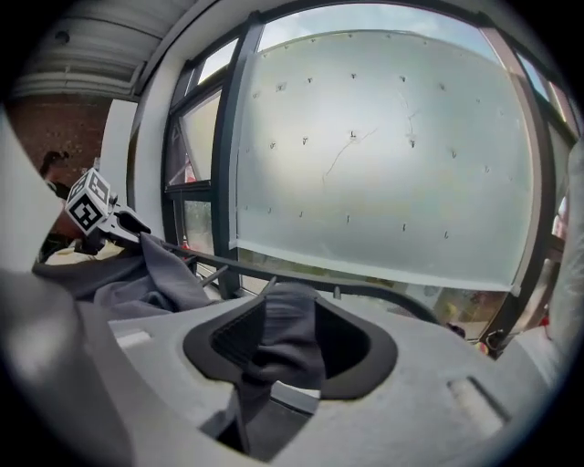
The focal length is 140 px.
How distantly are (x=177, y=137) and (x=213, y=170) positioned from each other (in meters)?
0.97

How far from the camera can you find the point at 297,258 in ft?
2.17

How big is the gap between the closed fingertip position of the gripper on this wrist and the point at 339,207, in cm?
50.0

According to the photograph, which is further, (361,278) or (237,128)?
(237,128)

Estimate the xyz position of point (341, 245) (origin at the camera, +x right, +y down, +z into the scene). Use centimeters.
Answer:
(22.9, 5.9, 55.7)

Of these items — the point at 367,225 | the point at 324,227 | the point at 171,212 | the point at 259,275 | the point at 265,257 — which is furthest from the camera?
the point at 171,212

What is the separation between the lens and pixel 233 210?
74.0 cm

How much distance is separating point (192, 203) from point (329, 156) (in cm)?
116.6

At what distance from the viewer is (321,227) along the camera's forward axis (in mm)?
580

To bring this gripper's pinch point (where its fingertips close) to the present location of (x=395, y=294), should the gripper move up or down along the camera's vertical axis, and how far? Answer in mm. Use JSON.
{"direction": "down", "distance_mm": 49}

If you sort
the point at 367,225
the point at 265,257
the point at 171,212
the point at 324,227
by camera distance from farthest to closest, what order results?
the point at 171,212
the point at 265,257
the point at 324,227
the point at 367,225

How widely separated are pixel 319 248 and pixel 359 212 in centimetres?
22.4

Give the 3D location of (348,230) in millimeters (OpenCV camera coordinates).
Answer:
(247, -6, 534)

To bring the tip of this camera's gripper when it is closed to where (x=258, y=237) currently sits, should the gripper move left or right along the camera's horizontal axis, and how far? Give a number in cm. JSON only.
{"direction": "left", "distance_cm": 14.5}

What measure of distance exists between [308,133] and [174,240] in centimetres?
153.3

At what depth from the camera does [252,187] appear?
2.274 ft

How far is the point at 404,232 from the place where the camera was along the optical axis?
1.430 ft

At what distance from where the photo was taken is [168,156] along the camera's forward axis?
0.97 metres

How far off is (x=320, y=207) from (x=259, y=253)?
1.342 ft

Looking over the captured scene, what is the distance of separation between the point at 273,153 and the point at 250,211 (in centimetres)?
31.5

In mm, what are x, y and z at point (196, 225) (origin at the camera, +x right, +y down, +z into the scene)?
(-812, -54, 1127)

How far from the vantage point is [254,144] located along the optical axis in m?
0.64

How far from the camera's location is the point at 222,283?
0.78m

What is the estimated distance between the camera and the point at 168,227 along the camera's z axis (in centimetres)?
114.9

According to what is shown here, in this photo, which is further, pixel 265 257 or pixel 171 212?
pixel 171 212

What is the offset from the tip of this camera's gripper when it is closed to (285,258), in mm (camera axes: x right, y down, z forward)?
(-2, 82, 584)
